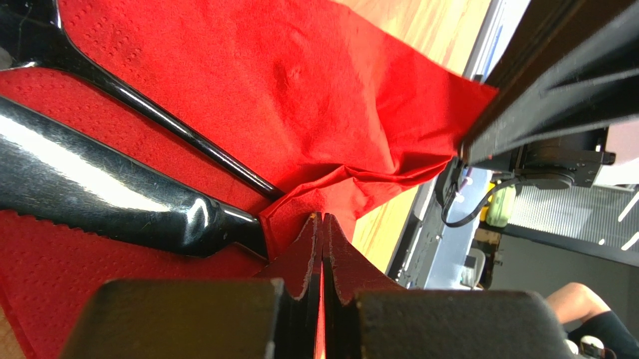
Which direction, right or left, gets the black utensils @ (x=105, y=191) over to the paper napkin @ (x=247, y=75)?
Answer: Right.
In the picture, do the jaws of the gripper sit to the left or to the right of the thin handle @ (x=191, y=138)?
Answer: Right.
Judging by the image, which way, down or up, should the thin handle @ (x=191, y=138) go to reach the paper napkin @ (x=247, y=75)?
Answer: Up.
